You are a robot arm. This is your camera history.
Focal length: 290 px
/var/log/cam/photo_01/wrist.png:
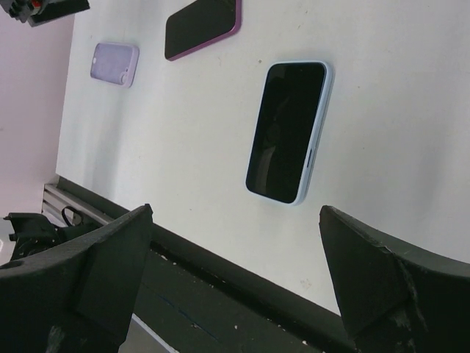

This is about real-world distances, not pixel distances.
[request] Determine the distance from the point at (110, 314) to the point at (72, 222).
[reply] Approx. 62.6 centimetres
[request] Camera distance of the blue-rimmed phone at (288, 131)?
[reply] Approx. 30.0 centimetres
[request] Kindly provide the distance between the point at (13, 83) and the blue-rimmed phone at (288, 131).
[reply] Approx. 69.0 centimetres
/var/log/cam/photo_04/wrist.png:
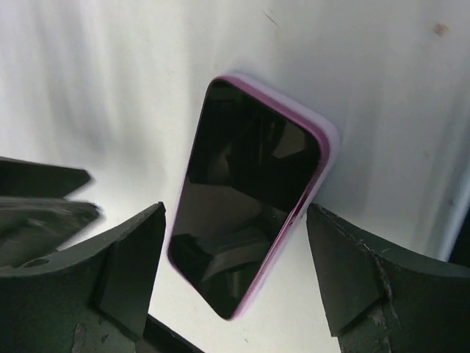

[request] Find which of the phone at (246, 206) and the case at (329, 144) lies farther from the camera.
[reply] The phone
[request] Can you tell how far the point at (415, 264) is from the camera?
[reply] Approx. 7.3 centimetres
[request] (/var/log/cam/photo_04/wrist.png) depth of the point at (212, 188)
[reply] Approx. 16.6 centimetres
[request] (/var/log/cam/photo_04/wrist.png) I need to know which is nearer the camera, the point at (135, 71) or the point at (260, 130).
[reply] The point at (260, 130)
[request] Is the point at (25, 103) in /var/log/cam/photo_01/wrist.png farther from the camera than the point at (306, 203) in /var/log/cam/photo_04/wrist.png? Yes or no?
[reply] Yes
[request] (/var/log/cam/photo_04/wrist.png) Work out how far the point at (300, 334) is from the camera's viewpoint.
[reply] Approx. 17.8 centimetres
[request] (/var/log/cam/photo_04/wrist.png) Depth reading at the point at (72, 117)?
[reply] Approx. 25.9 centimetres
